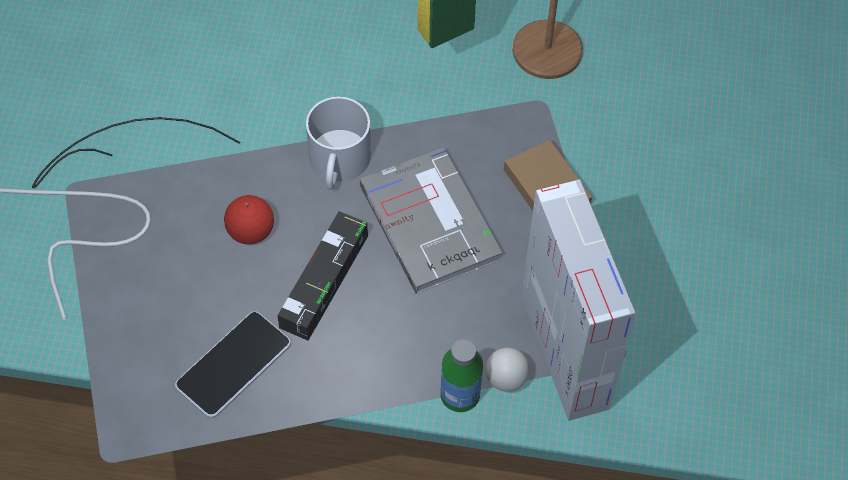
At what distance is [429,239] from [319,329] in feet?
0.64

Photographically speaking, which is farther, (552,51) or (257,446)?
(257,446)

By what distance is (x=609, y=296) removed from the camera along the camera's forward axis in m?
1.88

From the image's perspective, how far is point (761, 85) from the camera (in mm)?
2368

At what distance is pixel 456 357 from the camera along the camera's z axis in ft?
6.55

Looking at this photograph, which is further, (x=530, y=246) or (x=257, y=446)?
(x=257, y=446)

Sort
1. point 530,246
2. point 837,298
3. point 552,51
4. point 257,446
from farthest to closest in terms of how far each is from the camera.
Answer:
point 257,446
point 552,51
point 837,298
point 530,246

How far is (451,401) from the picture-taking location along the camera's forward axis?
2.08 meters

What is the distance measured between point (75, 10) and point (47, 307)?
501 millimetres

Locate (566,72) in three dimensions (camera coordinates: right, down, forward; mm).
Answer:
(207, -244, 2362)

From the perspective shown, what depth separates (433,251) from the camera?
2195mm

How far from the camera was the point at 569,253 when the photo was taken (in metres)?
1.91

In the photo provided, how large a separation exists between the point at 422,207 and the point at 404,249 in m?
0.07

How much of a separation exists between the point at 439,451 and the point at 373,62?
2.363ft

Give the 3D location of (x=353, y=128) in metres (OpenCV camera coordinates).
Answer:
(-0.100, -0.158, 2.301)

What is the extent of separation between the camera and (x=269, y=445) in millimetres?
2739

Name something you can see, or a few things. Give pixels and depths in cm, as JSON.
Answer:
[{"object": "mug", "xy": [338, 139], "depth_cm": 230.4}, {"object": "ball", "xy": [507, 369], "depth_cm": 207.0}]

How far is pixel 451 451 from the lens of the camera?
2738mm
